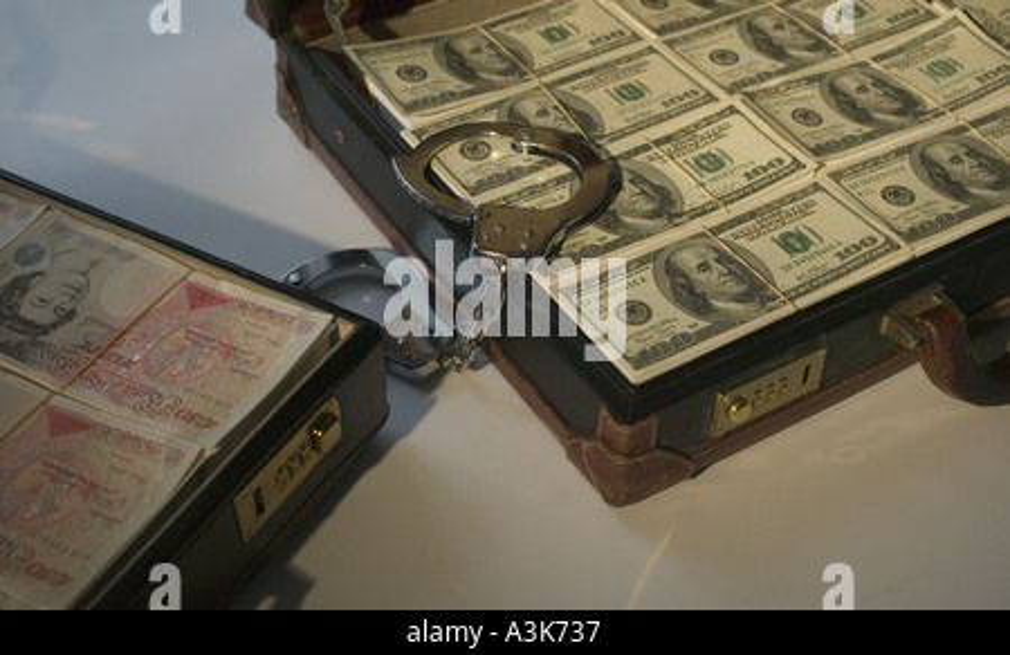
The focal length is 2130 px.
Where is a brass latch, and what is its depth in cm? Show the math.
Location: (288, 469)
Endpoints: (239, 528), (340, 407)
Span in pixels = √((340 - 239)² + (528 - 407)²) = 158 px
Real span ≈ 6.6 cm
Distance = focal length · real span / span in pixels = 2130 · 6.6 / 158 = 89.0 cm
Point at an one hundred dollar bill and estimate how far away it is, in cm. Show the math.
Location: (676, 180)
Endpoints: (481, 200), (793, 149)
Span in pixels = √((793 - 481)² + (200 - 149)²) = 316 px
Real span ≈ 15.1 cm
Distance = focal length · real span / span in pixels = 2130 · 15.1 / 316 = 101.8 cm
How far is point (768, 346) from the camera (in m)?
0.926
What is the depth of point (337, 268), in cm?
104.5
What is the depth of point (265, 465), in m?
0.876
